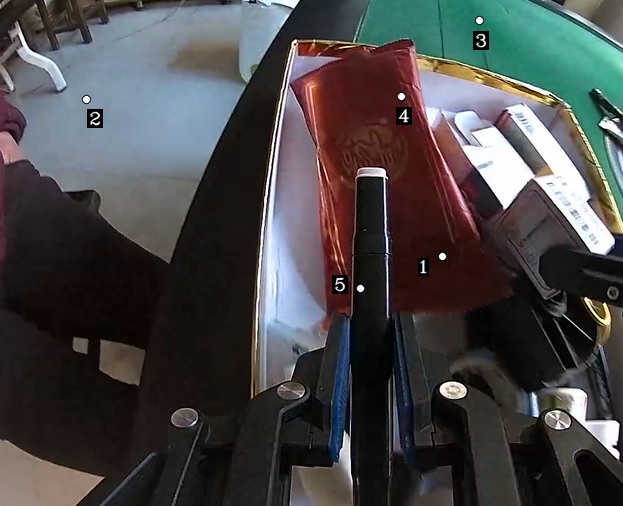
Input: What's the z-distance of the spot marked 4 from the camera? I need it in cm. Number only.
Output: 16.4
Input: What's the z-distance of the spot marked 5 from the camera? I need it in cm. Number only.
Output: 11.7
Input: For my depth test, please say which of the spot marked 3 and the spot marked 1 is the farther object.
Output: spot marked 3
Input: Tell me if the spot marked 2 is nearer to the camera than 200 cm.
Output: yes
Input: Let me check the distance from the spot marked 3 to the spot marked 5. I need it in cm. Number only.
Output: 40.8
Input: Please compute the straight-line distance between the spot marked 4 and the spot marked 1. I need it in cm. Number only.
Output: 8.7
